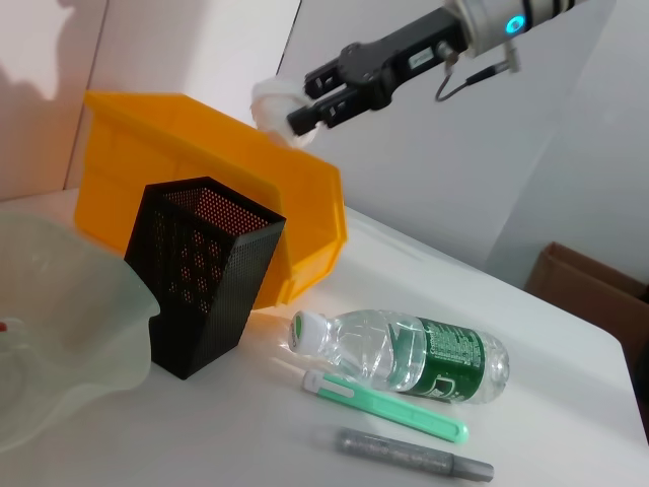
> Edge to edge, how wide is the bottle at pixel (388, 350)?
58 mm
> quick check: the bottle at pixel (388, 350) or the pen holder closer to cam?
the pen holder
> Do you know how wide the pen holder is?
94 mm
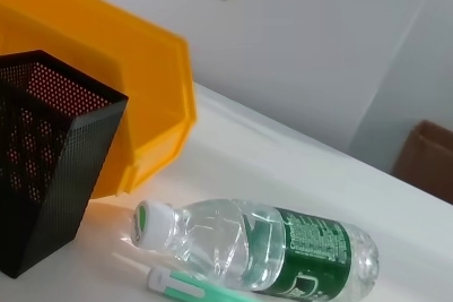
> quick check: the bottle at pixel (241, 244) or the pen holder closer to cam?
the pen holder
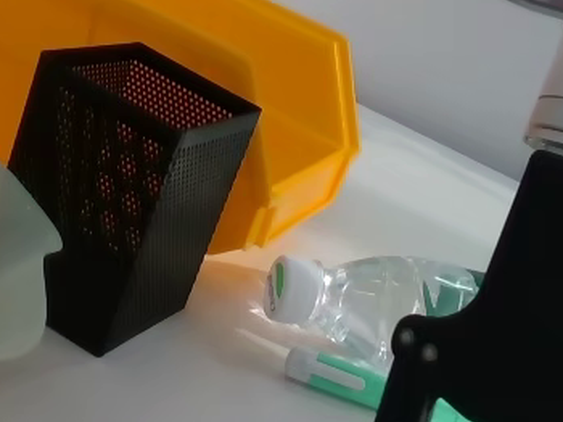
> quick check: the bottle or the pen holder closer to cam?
the pen holder
